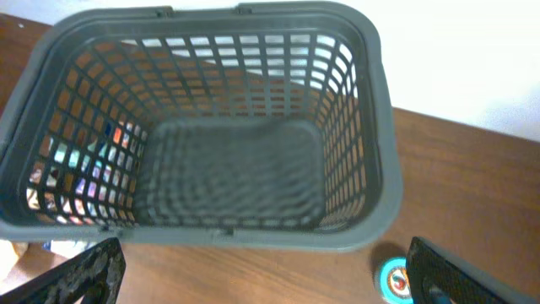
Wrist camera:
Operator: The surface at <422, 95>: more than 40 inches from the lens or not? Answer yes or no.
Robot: No.
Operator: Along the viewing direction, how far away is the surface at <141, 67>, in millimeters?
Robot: That's 451 millimeters.
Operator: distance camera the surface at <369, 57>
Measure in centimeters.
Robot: The surface at <369, 57> sits about 31.3 centimeters away.
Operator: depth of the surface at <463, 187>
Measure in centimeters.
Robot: Its depth is about 52.7 centimeters.
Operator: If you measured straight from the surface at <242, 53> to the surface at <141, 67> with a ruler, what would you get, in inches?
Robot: Close to 6.8 inches.
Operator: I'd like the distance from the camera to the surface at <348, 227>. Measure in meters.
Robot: It's about 0.247 meters away.
